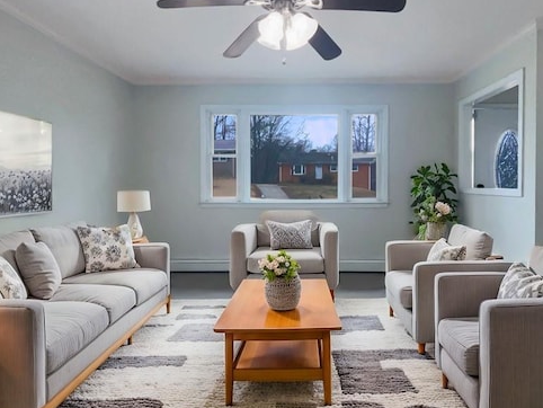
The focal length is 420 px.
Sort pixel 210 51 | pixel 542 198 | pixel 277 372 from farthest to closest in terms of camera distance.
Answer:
pixel 210 51
pixel 542 198
pixel 277 372

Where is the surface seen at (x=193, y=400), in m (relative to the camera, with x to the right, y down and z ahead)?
(-0.43, 1.10, 2.43)

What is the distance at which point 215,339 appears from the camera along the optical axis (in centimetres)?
331

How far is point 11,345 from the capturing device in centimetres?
205

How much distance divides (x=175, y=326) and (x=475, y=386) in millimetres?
2471

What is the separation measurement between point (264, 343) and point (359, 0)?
2.17 metres

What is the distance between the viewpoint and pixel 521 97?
3.62m

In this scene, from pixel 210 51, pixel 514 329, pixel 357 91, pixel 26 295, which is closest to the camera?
pixel 514 329

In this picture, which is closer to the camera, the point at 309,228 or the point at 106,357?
the point at 106,357

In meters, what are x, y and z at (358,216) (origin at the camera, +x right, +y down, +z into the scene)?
(1.21, 0.18, 5.70)

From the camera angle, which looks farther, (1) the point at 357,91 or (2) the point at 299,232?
(1) the point at 357,91

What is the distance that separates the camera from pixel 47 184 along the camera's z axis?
3.89 metres

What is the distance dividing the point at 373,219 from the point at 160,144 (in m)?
3.11

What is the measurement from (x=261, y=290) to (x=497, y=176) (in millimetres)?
3926

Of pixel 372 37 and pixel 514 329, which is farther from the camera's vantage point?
pixel 372 37

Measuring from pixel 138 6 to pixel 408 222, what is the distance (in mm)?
4145

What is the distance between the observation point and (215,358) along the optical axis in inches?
116

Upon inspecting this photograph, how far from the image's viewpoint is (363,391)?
2439 mm

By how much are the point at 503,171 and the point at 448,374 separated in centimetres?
379

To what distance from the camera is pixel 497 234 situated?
13.9 feet

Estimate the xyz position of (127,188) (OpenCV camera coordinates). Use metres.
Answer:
(-1.91, -0.21, 5.76)

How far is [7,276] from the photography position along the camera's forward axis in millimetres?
2599

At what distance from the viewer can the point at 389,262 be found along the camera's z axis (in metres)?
3.75
